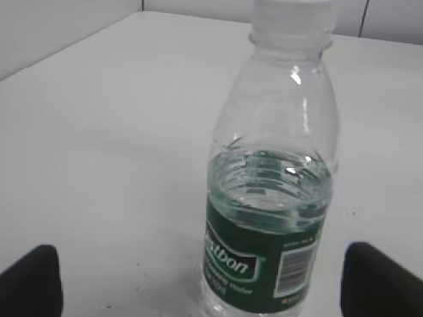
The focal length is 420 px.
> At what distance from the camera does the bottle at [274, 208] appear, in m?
0.215 m
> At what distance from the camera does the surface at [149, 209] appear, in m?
0.350 m
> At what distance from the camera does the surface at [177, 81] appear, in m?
0.571 m
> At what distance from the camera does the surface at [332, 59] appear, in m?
0.674 m
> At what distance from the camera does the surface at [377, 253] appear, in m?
0.109 m
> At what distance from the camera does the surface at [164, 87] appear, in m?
0.552 m
